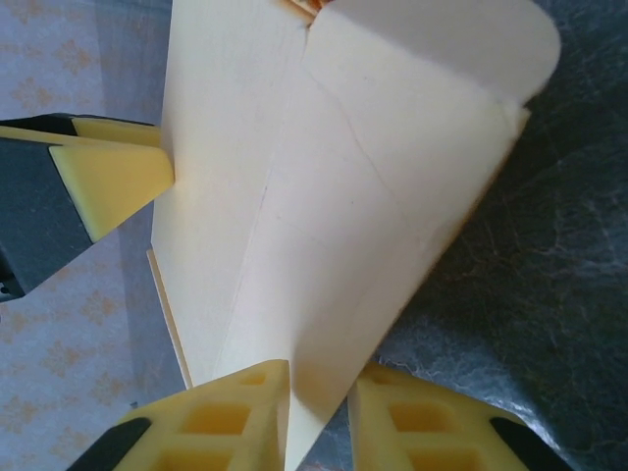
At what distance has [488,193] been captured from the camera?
89mm

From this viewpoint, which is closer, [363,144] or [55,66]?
[363,144]

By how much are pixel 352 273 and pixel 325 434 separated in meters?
0.107

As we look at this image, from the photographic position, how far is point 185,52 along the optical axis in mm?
147

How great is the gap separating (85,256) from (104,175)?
597 millimetres

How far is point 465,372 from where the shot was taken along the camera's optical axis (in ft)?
0.324

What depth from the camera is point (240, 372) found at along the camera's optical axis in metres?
0.082

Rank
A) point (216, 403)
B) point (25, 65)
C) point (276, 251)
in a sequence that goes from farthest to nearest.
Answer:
point (25, 65) > point (276, 251) > point (216, 403)

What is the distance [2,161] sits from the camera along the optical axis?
0.412ft

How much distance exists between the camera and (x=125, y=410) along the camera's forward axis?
0.676 metres

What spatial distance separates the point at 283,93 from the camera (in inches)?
3.65

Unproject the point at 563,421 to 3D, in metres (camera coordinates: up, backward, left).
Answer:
(-0.040, -0.080, -0.052)

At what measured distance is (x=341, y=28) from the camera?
0.244 feet

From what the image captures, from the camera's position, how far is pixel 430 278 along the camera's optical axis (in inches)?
4.15

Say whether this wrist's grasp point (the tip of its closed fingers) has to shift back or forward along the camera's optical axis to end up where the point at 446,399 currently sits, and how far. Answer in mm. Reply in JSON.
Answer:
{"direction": "back", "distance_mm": 23}

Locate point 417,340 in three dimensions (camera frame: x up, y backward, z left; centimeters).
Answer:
(-3.1, -11.1, -2.9)

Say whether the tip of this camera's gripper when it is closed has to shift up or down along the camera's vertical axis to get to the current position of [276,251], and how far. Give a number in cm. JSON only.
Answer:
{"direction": "up", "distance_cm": 3.0}

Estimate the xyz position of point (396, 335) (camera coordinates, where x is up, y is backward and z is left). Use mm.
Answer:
(-32, -118, -24)

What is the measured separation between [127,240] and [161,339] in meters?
0.196

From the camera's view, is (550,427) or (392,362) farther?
(392,362)

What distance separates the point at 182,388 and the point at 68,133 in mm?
255

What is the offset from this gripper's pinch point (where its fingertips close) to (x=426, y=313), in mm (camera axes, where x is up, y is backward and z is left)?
(12, -15, -30)

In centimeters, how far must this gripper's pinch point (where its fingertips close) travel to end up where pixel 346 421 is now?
6.3

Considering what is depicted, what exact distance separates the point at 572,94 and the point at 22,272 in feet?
0.578

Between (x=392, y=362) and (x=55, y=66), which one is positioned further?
(x=55, y=66)

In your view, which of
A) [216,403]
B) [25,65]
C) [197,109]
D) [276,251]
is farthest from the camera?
[25,65]

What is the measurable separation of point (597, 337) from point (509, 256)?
2.2 cm
